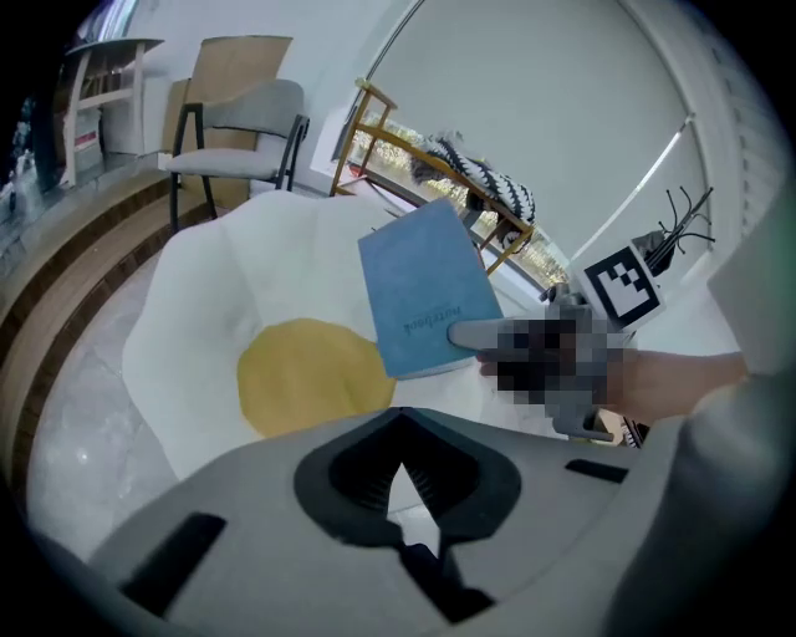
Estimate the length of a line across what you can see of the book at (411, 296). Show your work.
True size ≈ 14.6 cm
Opposite edges: (372, 311), (484, 270)
Size in the image = √((484 − 372)² + (311 − 270)²) = 119 px
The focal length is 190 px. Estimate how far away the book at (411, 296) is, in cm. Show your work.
Depth = focal length × true size ÷ size in the image = 190 × 14.6 ÷ 119 = 23.3 cm
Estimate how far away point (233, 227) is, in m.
0.330
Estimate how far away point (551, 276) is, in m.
1.297
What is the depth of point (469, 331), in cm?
17.8
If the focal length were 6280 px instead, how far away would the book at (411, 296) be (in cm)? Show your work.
Depth = focal length × true size ÷ size in the image = 6280 × 14.6 ÷ 119 = 770.5 cm
